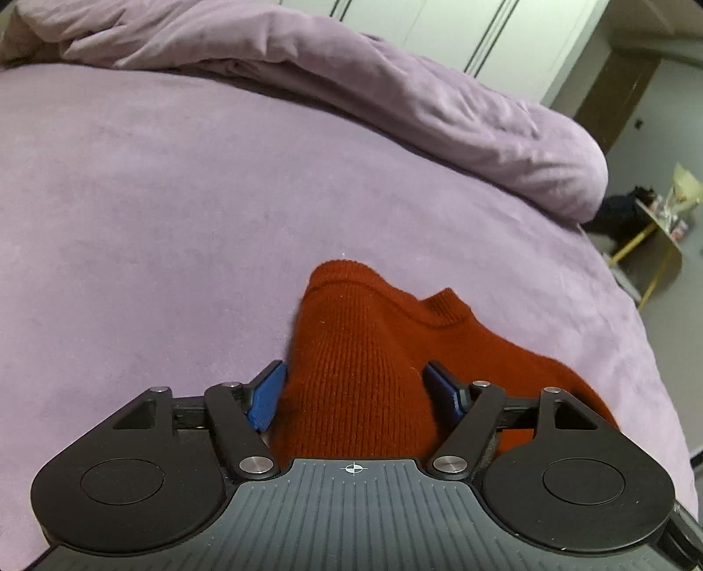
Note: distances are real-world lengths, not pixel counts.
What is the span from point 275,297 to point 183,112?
31.9 centimetres

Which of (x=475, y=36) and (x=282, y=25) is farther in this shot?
(x=475, y=36)

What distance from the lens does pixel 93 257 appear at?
155 mm

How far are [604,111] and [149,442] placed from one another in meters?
3.797

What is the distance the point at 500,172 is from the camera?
53.7cm

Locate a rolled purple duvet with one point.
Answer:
(396, 97)

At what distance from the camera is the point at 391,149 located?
0.467 metres

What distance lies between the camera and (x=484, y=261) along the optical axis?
1.053 ft

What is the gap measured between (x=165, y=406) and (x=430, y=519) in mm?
76

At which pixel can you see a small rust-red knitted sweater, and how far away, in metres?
(365, 352), 0.125 metres

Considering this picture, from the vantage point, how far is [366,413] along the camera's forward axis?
0.101 metres

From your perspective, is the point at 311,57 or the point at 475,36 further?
the point at 475,36

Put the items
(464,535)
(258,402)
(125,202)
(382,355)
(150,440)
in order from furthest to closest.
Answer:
(125,202) → (382,355) → (258,402) → (150,440) → (464,535)

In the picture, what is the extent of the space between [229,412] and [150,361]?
0.265 ft

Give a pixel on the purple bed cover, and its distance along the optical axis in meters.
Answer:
(154, 211), 0.200 meters

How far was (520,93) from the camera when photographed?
147.3 centimetres

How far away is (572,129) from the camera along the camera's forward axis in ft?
1.821

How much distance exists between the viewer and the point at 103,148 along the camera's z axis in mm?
229

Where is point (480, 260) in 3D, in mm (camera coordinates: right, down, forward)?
(130, -33, 319)

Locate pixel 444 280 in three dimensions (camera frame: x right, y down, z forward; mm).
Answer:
(76, -11, 268)
